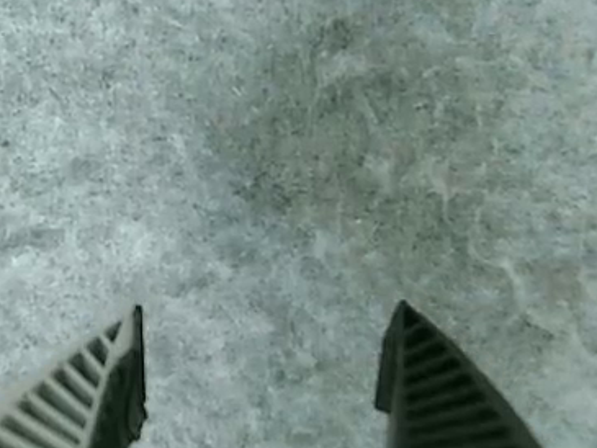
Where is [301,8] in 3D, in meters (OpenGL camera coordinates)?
(0.001, 0.050, -0.174)

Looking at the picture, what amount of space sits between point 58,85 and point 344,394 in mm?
99

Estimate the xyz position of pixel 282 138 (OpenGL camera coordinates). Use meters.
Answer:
(-0.004, 0.020, -0.174)

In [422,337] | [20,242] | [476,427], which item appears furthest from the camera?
[20,242]

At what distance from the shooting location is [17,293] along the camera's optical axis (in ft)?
0.553

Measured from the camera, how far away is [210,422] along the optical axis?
17.5 centimetres

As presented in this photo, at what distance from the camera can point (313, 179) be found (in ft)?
0.574

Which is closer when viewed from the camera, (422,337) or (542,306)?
(422,337)

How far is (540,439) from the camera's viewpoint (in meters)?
0.186

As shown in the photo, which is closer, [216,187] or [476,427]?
[476,427]

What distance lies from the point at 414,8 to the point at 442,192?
4.3cm

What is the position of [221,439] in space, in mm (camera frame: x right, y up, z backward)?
(-18, -51, -176)

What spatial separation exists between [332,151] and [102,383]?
0.292 feet

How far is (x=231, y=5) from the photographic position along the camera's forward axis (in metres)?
0.172

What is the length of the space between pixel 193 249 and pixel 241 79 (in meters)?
0.041

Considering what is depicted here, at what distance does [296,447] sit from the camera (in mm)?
178

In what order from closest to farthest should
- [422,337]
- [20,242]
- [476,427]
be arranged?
[476,427] → [422,337] → [20,242]

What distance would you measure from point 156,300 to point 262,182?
3.7 centimetres

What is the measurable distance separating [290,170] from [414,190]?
0.029 meters

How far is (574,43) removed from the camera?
0.593 ft

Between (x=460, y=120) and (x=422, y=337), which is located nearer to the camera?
(x=422, y=337)

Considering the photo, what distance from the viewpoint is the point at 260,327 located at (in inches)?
6.90

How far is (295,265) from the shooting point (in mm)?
175
